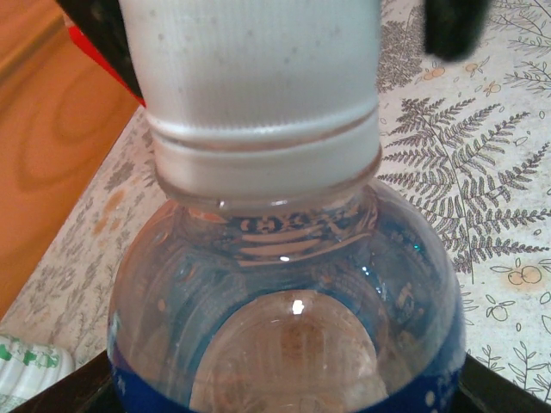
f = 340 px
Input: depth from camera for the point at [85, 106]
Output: Approximately 24.8 inches.
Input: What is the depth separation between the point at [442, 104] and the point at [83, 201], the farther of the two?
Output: The gap is 11.0 inches.
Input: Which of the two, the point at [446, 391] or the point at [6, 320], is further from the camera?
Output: the point at [6, 320]
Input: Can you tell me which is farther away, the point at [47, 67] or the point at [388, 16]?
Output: Looks like the point at [47, 67].
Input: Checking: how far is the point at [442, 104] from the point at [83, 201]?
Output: Just about 20.2 inches.
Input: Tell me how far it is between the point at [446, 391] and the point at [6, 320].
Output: Just about 21.4 inches.
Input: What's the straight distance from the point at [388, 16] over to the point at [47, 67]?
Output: Best guess: 22.4 inches.
